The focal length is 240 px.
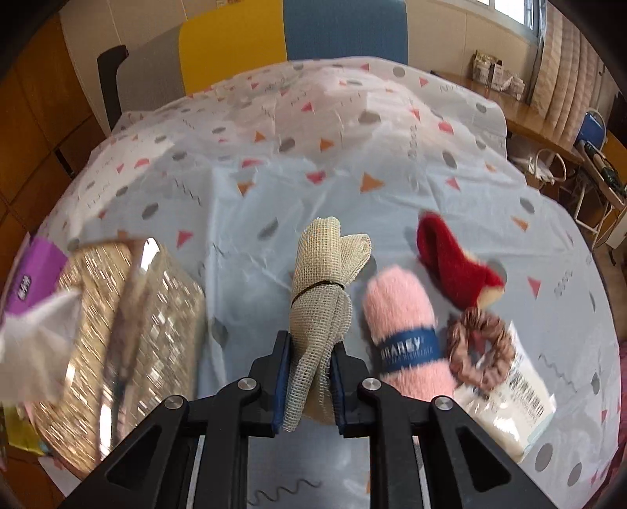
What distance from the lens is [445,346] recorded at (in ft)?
0.563

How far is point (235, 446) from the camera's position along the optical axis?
0.052m

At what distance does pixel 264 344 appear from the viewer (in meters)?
0.190

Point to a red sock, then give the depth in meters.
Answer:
(455, 270), 0.175 meters

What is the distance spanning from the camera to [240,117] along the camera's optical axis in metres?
0.453

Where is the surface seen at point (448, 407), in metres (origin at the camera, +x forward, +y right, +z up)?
(0.062, 0.048, -0.046)

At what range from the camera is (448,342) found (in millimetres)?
159

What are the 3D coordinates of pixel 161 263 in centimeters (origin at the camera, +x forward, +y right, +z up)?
(13.6, -9.6, 0.7)

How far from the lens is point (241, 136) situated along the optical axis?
411 mm

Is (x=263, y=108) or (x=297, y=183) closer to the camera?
(x=297, y=183)

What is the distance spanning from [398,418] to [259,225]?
8.84 inches

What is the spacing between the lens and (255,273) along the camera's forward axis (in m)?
0.223

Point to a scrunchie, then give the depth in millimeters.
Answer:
(479, 348), 140 millimeters

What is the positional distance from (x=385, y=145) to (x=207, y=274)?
0.248 m

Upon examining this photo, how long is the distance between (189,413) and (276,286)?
154 mm

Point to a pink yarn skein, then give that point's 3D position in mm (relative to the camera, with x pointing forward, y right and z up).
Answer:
[404, 324], at (152, 65, -35)

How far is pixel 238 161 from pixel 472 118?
534 mm

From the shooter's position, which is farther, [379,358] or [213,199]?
[213,199]

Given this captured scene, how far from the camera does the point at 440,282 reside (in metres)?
0.202

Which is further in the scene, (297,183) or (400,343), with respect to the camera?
(297,183)
